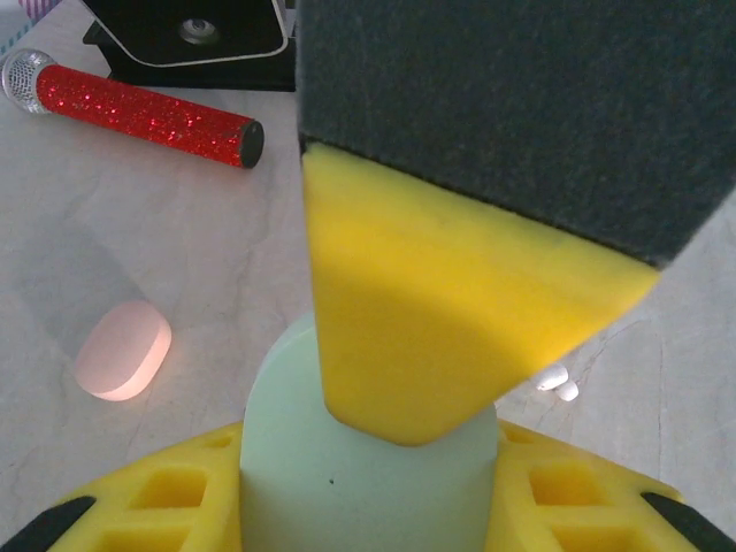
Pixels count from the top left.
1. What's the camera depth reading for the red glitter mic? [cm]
34.8 centimetres.
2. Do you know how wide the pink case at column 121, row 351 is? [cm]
4.5 centimetres.
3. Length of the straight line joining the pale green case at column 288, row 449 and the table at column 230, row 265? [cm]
26.7 centimetres.
